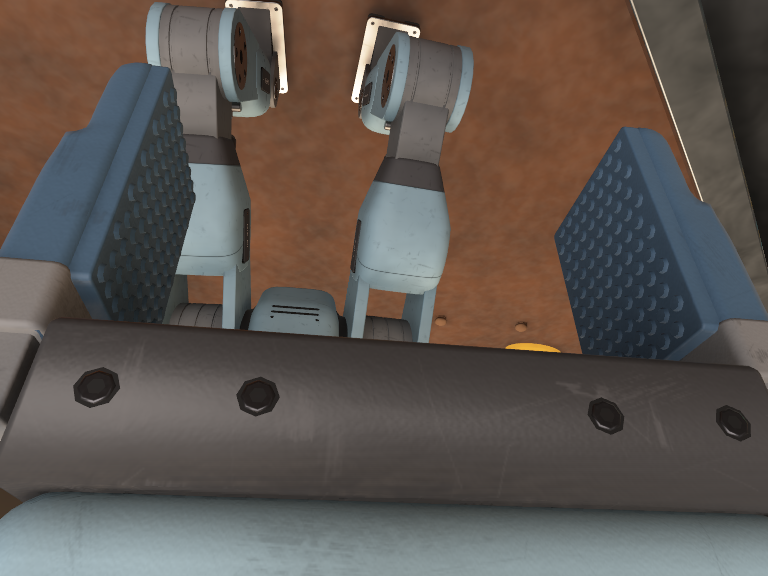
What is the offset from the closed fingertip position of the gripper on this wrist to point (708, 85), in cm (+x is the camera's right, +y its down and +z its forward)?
(21.9, -10.9, 24.2)

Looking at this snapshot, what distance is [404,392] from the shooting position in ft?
0.22

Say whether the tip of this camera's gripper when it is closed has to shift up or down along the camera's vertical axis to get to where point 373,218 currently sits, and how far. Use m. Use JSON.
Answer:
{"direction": "up", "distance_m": 0.074}

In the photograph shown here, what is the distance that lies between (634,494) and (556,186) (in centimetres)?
170.9

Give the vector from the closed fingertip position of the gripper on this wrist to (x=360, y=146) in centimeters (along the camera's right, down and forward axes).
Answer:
(-6.9, -37.1, 140.2)

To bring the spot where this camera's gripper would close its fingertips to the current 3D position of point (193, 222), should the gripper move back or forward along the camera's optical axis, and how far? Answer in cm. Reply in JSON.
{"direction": "forward", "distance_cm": 63.7}

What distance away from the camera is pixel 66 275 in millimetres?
76

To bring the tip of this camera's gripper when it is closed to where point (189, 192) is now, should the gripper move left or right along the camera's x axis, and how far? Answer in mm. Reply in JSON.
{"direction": "left", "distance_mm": 49}

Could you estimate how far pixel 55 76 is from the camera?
134.4 centimetres

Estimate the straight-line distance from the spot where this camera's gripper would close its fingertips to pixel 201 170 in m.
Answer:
0.71

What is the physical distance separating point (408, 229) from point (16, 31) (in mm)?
1111

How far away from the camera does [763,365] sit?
3.29 inches

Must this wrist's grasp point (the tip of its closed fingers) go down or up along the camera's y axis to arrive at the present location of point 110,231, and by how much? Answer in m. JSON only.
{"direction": "down", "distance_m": 0.021}

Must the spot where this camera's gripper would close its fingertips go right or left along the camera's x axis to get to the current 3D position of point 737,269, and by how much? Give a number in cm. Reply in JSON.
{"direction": "right", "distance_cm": 6.1}

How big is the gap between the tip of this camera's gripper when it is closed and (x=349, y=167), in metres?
1.50

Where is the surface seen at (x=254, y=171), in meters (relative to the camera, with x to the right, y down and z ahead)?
(-0.384, -0.345, 1.604)

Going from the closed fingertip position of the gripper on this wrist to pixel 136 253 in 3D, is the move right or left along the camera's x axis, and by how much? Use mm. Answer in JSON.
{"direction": "left", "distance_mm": 46}

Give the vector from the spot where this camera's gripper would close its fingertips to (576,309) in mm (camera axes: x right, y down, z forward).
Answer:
(45, 34, 4)

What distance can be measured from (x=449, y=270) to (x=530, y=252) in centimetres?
29.7

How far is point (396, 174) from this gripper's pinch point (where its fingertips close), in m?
0.70
